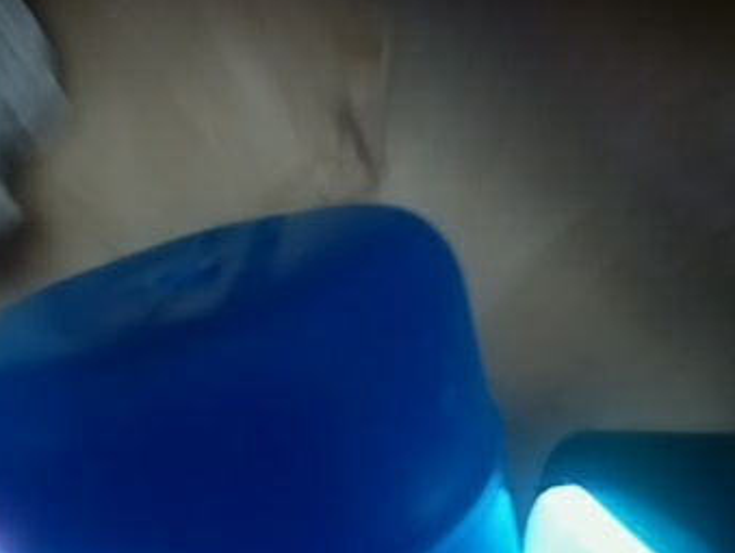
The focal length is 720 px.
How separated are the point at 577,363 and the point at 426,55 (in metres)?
0.06

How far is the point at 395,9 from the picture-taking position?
4.62 inches

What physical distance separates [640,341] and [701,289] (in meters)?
0.01

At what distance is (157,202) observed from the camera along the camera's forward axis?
0.12 meters

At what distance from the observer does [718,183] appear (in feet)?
0.43

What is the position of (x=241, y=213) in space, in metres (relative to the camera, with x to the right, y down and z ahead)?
(-0.021, -0.011, 0.119)

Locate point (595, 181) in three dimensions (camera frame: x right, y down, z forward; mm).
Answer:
(39, -16, 128)

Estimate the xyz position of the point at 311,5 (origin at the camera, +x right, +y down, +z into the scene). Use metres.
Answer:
(-0.009, -0.044, 0.115)

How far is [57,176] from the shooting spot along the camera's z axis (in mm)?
113

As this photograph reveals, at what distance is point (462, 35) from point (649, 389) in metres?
0.07

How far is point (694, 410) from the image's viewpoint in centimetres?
13.9

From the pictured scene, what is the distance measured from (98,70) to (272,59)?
2.9 centimetres

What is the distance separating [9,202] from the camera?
112 millimetres

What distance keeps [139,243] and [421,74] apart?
0.06 metres

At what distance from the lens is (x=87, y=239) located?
4.56 inches

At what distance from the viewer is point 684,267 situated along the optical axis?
0.439 feet

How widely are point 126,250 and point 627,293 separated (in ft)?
0.29

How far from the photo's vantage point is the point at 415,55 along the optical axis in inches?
4.70
